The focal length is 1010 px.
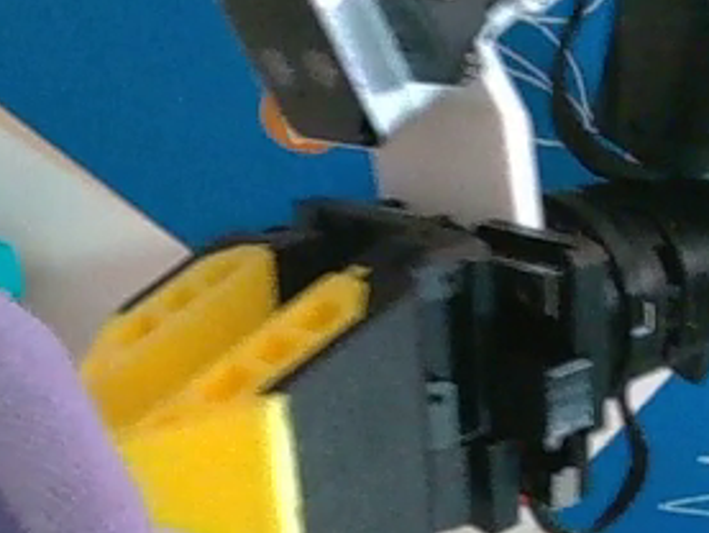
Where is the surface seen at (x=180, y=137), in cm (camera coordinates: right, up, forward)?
(-12.0, 8.9, 70.5)

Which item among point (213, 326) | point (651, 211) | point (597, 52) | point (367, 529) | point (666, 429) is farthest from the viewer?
point (666, 429)

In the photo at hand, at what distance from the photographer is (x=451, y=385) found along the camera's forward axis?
0.682ft

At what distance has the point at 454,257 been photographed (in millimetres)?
204

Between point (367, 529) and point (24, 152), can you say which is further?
point (24, 152)

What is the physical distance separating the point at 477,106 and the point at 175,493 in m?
0.108

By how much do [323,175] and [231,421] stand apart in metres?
0.524

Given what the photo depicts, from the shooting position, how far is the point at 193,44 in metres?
0.687

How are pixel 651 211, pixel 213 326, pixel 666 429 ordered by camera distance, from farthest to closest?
pixel 666 429 → pixel 651 211 → pixel 213 326

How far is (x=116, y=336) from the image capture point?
0.741ft

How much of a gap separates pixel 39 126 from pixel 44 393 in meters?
0.676

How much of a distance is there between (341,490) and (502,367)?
45 millimetres

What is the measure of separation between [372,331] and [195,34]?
0.535m

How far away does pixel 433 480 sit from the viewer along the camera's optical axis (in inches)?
8.13

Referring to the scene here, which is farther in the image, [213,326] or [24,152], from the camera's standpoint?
[24,152]

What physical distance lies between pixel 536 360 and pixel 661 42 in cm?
9.1

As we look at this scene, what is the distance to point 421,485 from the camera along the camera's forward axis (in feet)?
0.664

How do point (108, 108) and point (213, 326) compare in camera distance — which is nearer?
point (213, 326)

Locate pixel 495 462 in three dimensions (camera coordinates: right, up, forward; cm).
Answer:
(3.0, -4.2, 21.5)

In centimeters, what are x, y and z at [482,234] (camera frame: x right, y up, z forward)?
(2.9, 0.7, 22.9)

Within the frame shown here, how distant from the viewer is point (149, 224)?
0.724 metres

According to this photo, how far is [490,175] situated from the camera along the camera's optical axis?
23.5cm

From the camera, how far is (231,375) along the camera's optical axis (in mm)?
193
